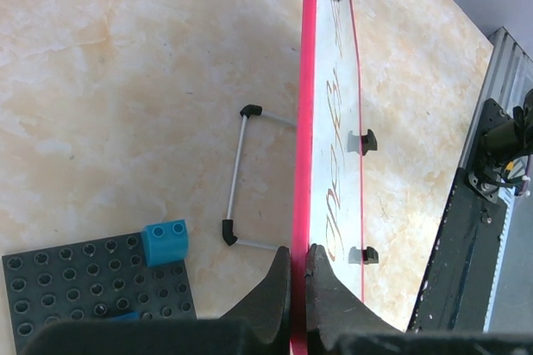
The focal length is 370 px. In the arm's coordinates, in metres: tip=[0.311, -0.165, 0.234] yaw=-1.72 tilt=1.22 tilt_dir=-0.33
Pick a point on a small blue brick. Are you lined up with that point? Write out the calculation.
Small blue brick: at (165, 237)
Spot straight below the gripper: (193, 293)
Offset right in the image: about -0.033 m
Offset up in the image: about 0.039 m
Image right, in the arm's axes = (cos(yaw), sin(yaw)) = (cos(-1.72), sin(-1.72)) = (-0.149, -0.989)
Image up, in the arm's axes = (-sin(yaw), cos(yaw)) = (0.989, -0.149)
Move = offset right * image right + offset up * image up = -0.033 * (-0.149, -0.989) + 0.039 * (0.989, -0.149) = (0.043, 0.027) m
New position = tip + move = (0.311, -0.165) + (0.043, 0.027) = (0.354, -0.138) m
Distance to move = sqrt(0.043^2 + 0.027^2) = 0.051 m
Lined up (within 0.02 m)? 0.051 >= 0.02, so no
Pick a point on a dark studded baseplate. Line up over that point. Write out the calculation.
Dark studded baseplate: at (84, 280)
Spot straight below the gripper: (193, 293)
Offset right in the image: about -0.088 m
Offset up in the image: about 0.005 m
Image right, in the arm's axes = (cos(yaw), sin(yaw)) = (cos(-1.72), sin(-1.72)) = (-0.149, -0.989)
Image up, in the arm's axes = (-sin(yaw), cos(yaw)) = (0.989, -0.149)
Move = offset right * image right + offset up * image up = -0.088 * (-0.149, -0.989) + 0.005 * (0.989, -0.149) = (0.018, 0.086) m
New position = tip + move = (0.311, -0.165) + (0.018, 0.086) = (0.329, -0.079) m
Distance to move = sqrt(0.018^2 + 0.086^2) = 0.088 m
Already lined up (within 0.02 m)? 0.088 >= 0.02, so no
